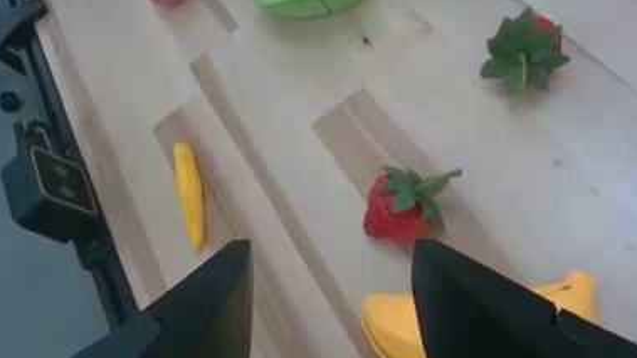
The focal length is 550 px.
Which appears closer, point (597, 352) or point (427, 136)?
point (597, 352)

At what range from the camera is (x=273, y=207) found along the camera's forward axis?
0.31 m

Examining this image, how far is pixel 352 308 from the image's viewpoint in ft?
0.89

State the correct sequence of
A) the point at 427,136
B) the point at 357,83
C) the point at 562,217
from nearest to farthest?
1. the point at 562,217
2. the point at 427,136
3. the point at 357,83

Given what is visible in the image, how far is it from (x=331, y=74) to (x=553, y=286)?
0.17 meters

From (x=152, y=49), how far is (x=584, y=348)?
37.5 centimetres

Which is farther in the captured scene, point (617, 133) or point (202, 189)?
point (202, 189)

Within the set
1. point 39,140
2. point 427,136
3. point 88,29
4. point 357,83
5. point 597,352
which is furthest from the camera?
point 88,29

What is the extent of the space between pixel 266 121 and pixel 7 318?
140.5cm

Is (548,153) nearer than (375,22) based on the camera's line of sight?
Yes

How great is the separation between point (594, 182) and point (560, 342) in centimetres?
21.3

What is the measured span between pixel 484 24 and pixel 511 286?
25.1 centimetres

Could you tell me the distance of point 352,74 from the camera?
0.32 meters

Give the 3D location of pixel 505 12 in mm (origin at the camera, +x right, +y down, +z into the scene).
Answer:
(102, -91, 305)

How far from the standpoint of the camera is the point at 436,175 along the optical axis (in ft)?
0.93

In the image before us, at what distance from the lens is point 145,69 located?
383 mm

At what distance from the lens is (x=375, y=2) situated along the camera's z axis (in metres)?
0.34

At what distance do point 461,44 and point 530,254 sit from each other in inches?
4.77

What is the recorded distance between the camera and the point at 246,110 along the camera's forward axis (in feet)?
1.11

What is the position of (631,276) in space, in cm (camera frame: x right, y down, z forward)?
(13.1, 4.1, 23.8)

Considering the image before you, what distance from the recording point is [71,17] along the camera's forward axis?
17.25 inches

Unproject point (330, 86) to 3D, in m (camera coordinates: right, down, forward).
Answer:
(0.006, -0.055, 0.324)

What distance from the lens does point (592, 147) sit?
0.862 ft
